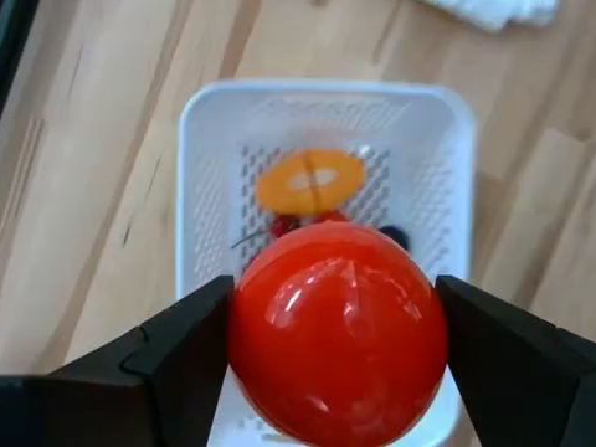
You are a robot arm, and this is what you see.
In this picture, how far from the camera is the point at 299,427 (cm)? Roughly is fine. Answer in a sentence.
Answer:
It's 9 centimetres away.
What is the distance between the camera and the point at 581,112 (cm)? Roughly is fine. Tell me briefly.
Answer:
Close to 29 centimetres.
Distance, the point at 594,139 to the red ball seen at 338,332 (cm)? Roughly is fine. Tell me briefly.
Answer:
About 30 centimetres.
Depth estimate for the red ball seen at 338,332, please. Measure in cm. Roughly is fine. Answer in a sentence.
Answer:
I'd say 8 centimetres.
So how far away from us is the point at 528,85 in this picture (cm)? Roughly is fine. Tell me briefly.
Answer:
Estimated at 28 centimetres.
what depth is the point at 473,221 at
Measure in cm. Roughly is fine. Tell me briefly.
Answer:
Depth: 29 centimetres.
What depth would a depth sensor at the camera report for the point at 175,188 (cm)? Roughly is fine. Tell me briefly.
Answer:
Maybe 28 centimetres.
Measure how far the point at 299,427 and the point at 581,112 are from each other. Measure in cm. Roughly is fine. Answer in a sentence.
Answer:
That's roughly 31 centimetres.
